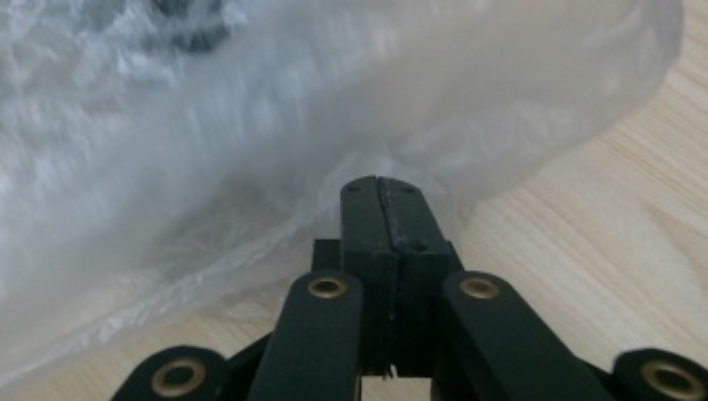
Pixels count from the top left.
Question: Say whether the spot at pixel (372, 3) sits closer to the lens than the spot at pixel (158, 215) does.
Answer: No

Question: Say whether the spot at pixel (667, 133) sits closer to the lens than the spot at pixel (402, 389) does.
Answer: No

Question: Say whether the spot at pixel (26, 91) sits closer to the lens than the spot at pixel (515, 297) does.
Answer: No

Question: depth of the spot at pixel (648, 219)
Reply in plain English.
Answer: Approximately 148 millimeters.

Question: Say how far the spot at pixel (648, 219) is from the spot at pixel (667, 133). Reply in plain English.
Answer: Around 32 millimeters, point to point.

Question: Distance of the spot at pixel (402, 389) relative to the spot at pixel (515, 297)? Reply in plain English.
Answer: The distance is about 74 millimeters.

